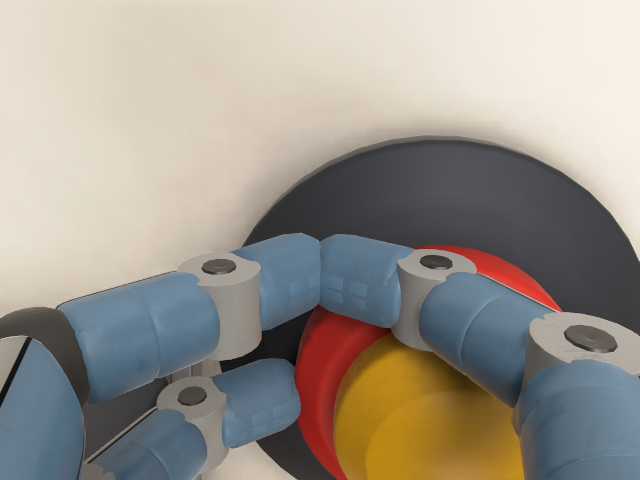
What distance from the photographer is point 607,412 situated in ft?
0.202

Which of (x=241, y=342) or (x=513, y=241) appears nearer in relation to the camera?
(x=241, y=342)

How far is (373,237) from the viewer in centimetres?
13.0

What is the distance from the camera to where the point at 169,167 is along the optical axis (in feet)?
0.485

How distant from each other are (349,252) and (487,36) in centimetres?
6.9

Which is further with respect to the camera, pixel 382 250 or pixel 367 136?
pixel 367 136

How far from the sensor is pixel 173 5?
0.133m

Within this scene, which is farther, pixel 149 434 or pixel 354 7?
pixel 354 7

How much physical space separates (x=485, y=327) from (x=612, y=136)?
83 mm

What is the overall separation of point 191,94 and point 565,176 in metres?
0.100

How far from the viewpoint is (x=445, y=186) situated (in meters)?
0.127

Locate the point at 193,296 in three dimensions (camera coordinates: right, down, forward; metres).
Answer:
(-0.023, 0.010, 0.092)

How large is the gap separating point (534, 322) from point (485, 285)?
0.014 metres

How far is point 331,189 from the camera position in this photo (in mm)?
132

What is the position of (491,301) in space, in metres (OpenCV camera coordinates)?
(0.030, 0.011, 0.091)

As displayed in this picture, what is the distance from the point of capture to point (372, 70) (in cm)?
13.6

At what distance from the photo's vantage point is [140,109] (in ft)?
0.469

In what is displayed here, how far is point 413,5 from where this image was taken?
13.0 cm

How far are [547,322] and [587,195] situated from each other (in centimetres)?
6.2

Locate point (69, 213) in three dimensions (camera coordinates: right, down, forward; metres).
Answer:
(-0.075, -0.008, 0.154)

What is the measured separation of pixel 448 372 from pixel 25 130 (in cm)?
13.1
